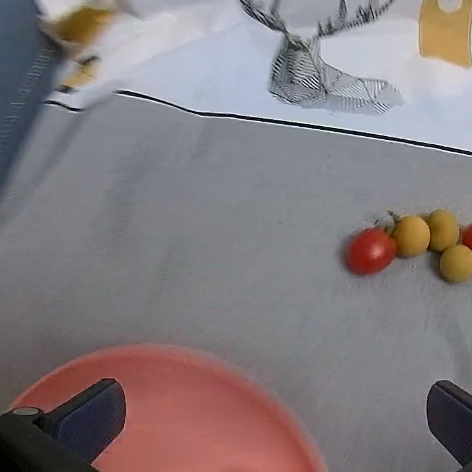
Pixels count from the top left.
If someone slid the pink plate at (203, 431) over to the red tomato at (373, 250), would it travel up or down in the frame? Answer: up
Can you confirm whether the red tomato at (373, 250) is wider than 7 cm? Return a boolean. Answer: False
To get to the grey cloth at (140, 222) in this view, which way must the red tomato at (373, 250) slide, left or right? Answer: left
To reach the pink plate at (203, 431), which vertical direction in the picture must the grey cloth at (140, 222) travel? Answer: down
For a robot that picked up the red tomato at (373, 250), which way would it carry it to reach the pink plate at (203, 431), left or right in the frame? Answer: left
